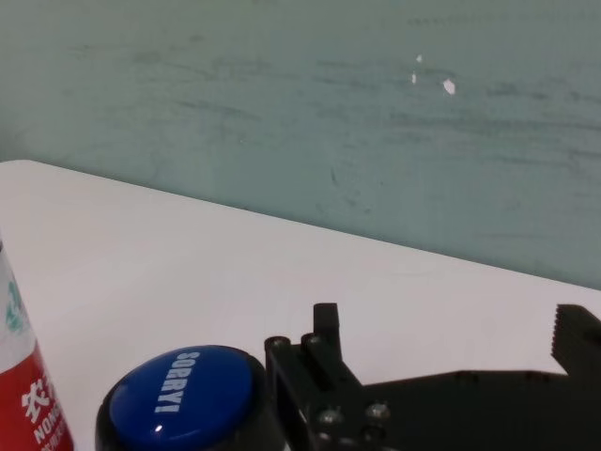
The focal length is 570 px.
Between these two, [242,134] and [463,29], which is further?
[242,134]

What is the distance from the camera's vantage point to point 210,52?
1.647 feet

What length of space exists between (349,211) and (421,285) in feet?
0.35

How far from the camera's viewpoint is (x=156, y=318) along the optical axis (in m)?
0.39

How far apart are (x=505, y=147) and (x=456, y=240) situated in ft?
0.27

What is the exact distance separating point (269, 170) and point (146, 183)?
21.1cm

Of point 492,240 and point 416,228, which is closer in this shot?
point 492,240

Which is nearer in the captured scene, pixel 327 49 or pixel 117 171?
pixel 327 49

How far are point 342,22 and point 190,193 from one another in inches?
11.04

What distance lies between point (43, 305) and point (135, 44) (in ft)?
0.92

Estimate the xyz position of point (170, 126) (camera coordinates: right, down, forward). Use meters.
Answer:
(-0.143, -0.110, 0.586)

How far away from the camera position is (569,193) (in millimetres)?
348

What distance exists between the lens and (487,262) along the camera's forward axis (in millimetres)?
406

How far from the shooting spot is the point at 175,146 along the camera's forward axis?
0.59 meters

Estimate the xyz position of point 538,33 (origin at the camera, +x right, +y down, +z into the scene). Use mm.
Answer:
(129, -113, 323)

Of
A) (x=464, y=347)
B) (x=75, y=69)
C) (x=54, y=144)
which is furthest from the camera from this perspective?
(x=54, y=144)

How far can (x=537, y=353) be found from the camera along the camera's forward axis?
0.31 meters

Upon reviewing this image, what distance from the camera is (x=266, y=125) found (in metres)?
0.49

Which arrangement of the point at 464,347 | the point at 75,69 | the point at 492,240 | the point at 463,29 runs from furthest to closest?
the point at 75,69, the point at 492,240, the point at 463,29, the point at 464,347

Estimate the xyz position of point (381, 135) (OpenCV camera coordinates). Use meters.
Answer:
(0.053, -0.072, 0.419)

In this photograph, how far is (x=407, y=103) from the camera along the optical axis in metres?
0.40

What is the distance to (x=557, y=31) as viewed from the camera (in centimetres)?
31.6

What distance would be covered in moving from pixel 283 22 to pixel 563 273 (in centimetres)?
27.2
